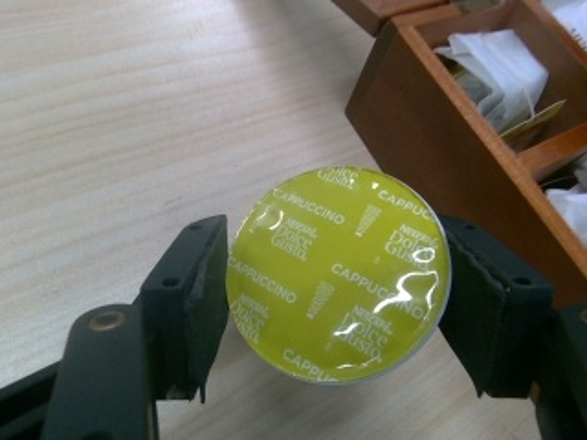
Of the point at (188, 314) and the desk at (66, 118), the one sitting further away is the desk at (66, 118).
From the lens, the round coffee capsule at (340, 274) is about 0.085 metres away.
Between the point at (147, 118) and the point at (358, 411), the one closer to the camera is the point at (358, 411).
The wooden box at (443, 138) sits 0.133 metres from the camera.
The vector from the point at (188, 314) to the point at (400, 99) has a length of 0.112 metres.
